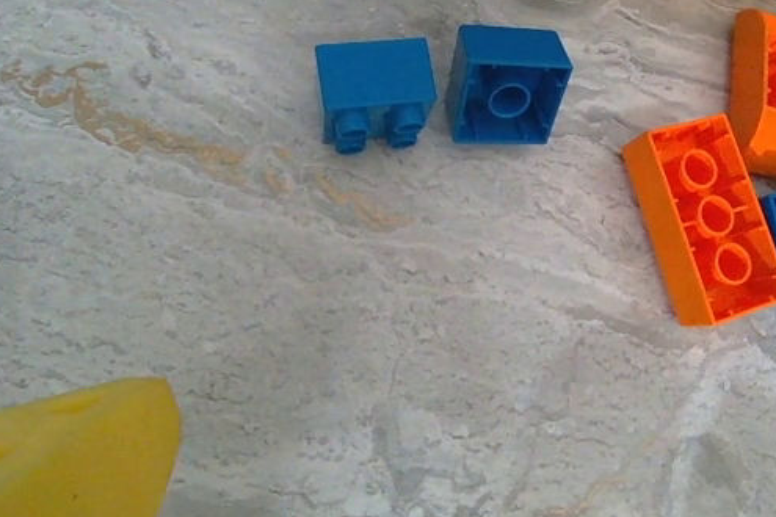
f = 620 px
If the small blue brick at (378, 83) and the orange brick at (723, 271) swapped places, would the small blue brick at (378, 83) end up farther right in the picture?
Yes.
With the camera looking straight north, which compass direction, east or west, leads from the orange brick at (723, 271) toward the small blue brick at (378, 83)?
West.
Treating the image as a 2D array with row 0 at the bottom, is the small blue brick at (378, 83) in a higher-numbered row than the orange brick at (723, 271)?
Yes.
